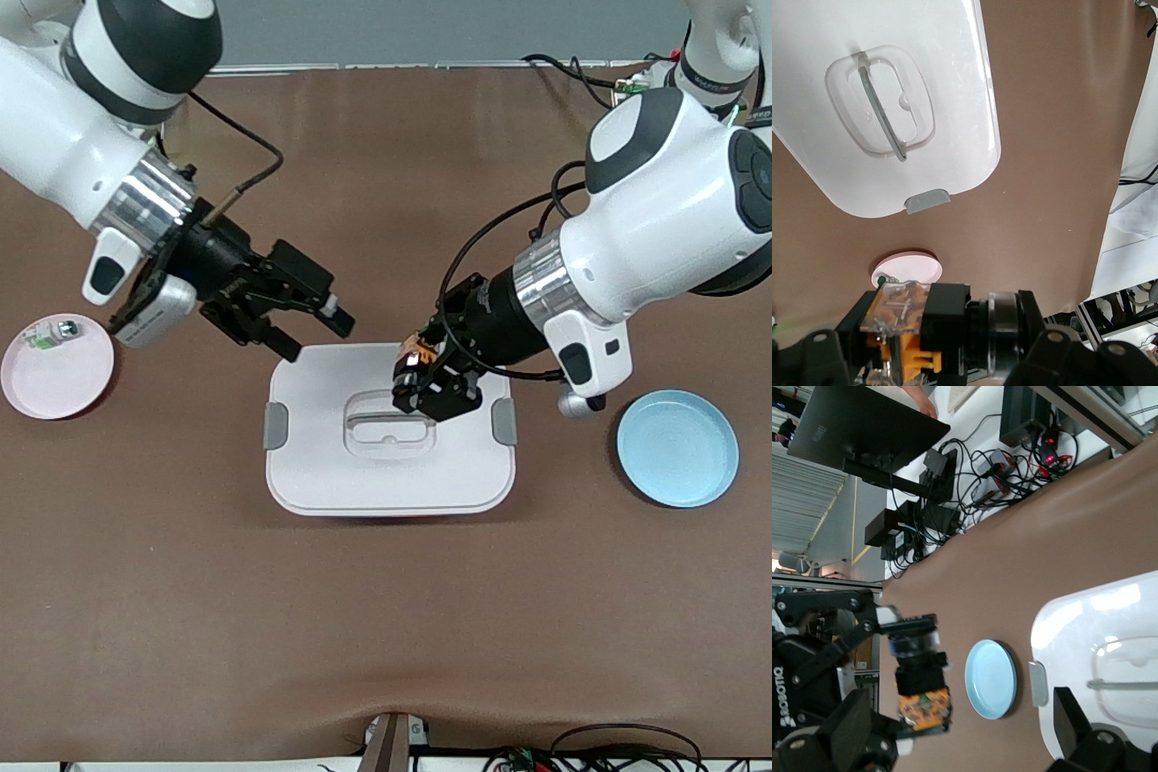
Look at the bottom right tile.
Q1. Determine the axial distance between the fingertips and the switch at <921, 698>.
A1. About 22 mm.

Q2. Is my end effector aligned on the switch at <921, 698> inside 50 mm?
A2. Yes.

